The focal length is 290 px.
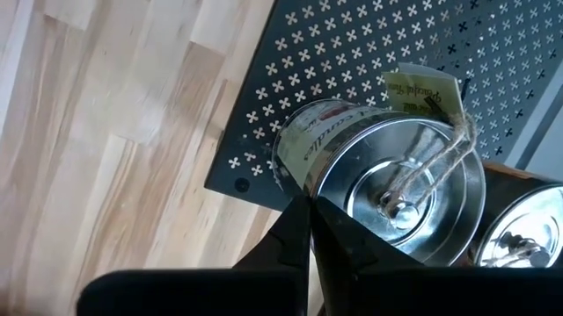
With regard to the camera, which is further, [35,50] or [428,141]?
[35,50]

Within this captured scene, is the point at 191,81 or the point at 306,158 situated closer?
the point at 306,158

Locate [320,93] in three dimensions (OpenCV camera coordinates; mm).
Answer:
(24, -44, 190)

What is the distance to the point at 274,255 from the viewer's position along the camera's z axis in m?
0.062

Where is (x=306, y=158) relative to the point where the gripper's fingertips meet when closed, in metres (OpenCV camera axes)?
(-0.002, -0.019, 0.011)

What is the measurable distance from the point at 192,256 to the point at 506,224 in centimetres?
32.5

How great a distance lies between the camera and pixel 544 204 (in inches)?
5.42

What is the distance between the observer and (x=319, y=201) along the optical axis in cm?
9.8

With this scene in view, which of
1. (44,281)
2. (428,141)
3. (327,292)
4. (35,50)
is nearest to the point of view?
(327,292)

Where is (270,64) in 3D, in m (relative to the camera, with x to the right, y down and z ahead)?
(-0.009, -0.060, 0.179)

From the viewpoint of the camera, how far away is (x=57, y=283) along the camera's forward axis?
0.328 meters

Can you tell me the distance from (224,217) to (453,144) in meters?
0.287

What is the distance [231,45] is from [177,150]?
0.424ft

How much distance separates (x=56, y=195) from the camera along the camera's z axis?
30.2 cm

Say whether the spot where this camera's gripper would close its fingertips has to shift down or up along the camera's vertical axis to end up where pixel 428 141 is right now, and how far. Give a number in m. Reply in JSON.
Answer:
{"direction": "up", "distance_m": 0.025}

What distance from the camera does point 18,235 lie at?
30.6 centimetres

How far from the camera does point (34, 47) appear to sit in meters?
0.265

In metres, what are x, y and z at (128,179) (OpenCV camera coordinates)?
(-0.174, 0.023, 0.314)

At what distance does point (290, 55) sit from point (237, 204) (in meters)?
0.215

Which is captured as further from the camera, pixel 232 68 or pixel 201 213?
pixel 201 213

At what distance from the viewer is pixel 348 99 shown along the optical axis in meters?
0.194

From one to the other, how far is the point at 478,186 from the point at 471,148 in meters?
0.022

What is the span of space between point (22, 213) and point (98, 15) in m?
0.224

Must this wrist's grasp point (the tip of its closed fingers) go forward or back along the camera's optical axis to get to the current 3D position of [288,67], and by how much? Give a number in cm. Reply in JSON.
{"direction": "forward", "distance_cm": 7.2}

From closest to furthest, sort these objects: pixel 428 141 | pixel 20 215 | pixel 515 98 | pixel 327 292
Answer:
pixel 327 292, pixel 428 141, pixel 515 98, pixel 20 215

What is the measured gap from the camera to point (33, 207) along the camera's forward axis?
301 millimetres

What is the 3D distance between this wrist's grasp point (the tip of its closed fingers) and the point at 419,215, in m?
0.047
